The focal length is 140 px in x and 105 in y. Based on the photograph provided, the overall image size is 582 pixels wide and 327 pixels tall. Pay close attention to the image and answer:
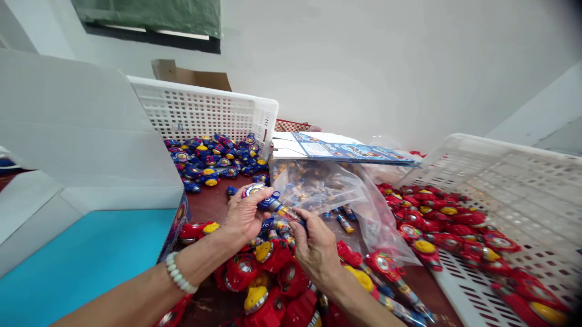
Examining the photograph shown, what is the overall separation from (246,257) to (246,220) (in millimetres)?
137

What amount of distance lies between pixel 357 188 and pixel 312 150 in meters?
0.230

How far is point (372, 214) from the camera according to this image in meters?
0.449

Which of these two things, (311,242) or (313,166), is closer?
(311,242)

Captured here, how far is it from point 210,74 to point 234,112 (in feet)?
1.321

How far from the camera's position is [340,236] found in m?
0.438

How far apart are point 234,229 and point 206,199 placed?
350mm

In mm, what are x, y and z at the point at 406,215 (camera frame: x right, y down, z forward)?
(433, 248, 505)

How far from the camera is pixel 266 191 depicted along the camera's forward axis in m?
0.264

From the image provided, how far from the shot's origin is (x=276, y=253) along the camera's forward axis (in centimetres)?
25.7

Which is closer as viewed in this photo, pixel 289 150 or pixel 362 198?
pixel 362 198

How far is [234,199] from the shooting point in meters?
0.264

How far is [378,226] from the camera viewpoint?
40.5cm

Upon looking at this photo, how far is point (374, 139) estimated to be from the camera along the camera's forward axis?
1.031m

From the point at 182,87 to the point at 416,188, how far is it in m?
1.025

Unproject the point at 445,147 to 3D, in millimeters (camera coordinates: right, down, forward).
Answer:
(591, -78, 520)

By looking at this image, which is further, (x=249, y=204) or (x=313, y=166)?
(x=313, y=166)

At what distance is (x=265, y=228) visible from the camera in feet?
1.185

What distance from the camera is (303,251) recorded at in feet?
0.674

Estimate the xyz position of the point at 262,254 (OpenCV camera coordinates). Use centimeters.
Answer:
(-3.9, 21.5, 25.4)

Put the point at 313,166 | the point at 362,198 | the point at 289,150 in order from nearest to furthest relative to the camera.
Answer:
1. the point at 362,198
2. the point at 289,150
3. the point at 313,166

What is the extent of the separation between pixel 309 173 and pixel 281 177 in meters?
0.180

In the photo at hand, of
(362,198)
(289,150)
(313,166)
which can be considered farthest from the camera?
(313,166)
